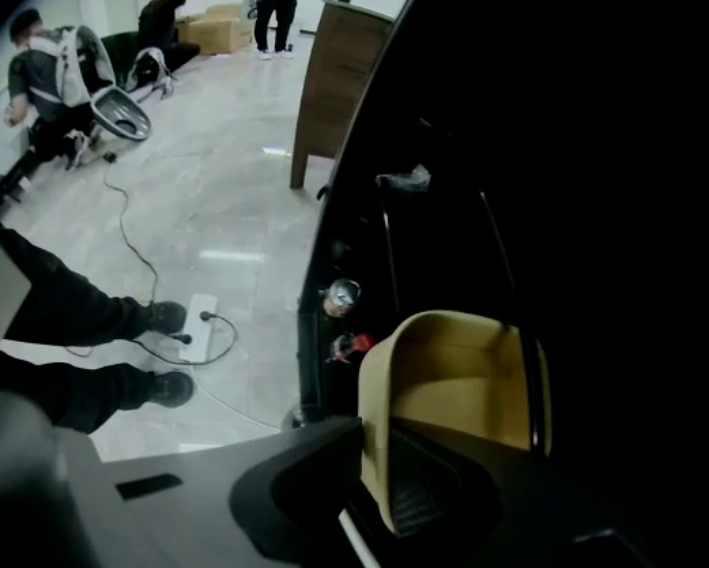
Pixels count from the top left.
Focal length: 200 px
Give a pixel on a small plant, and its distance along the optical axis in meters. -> not in frame
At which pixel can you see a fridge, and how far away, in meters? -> not in view
Estimate the distance from the camera to the container at pixel column 462, row 368. In meters, please. -> 0.123 meters
